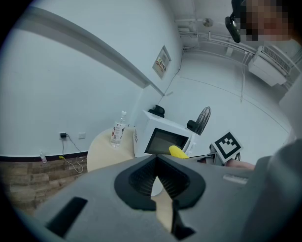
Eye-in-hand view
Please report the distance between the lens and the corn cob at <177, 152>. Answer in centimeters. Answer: 25.4 cm
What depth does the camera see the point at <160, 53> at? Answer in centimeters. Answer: 110.7 cm
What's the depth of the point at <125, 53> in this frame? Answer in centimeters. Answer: 66.8 cm
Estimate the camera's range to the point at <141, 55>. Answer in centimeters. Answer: 83.3 cm
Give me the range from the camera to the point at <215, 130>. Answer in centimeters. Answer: 129.1 cm
